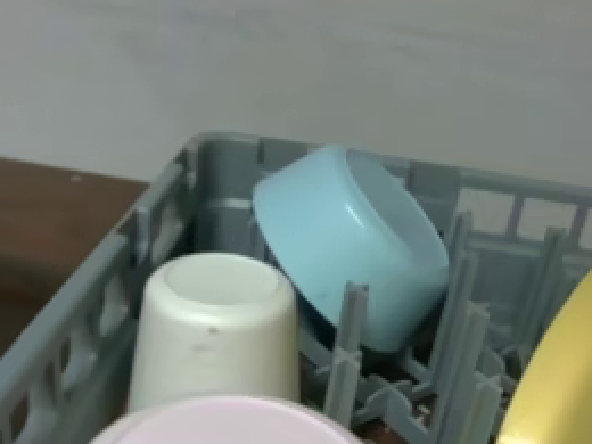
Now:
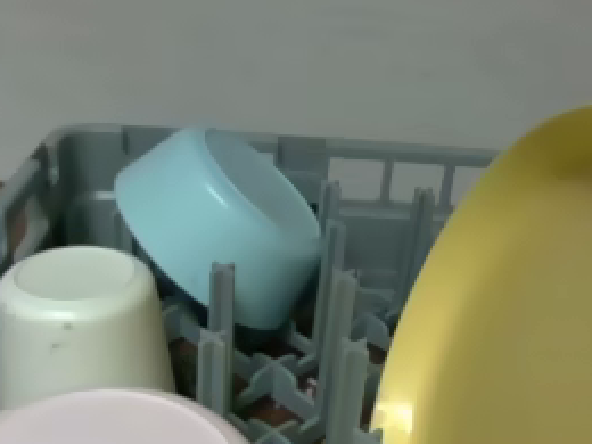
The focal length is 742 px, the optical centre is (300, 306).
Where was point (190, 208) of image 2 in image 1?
[327, 225]
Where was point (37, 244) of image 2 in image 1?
[172, 245]
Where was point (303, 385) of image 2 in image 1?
[416, 412]
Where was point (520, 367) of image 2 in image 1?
out of view
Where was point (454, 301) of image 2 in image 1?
[591, 347]
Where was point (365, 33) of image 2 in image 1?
[505, 64]
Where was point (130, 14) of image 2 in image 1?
[274, 29]
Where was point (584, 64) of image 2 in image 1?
out of view
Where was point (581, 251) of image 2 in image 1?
out of view
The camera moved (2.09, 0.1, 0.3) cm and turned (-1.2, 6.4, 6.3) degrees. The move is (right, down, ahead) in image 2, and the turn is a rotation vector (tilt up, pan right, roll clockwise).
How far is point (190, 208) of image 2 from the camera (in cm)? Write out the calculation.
Match in image 1: (327, 225)
Lens distortion: small
Without the rotation = (327, 225) rotated by (1.2, -6.4, -6.3) degrees = (234, 211)
Disparity in x = 234 − 190 = 44 px
Pixels from centre = 234 − 300 = -66 px
Depth = (focal length × move right − pixels from centre × move ahead) ÷ disparity = (742 × 2.09 − (-66) × 0.3) ÷ 44 = (1550.78 − (-19.8)) ÷ 44 = 1570.58 ÷ 44 = 35.7 cm
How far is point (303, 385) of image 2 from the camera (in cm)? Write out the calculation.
Match in image 1: (416, 412)
Lens distortion: small
Without the rotation = (416, 412) rotated by (1.2, -6.4, -6.3) degrees = (342, 386)
Disparity in x = 342 − 303 = 39 px
Pixels from centre = 342 − 300 = 42 px
Depth = (focal length × move right − pixels from centre × move ahead) ÷ disparity = (742 × 2.09 − 42 × 0.3) ÷ 39 = (1550.78 − 12.6) ÷ 39 = 1538.18 ÷ 39 = 39.4 cm
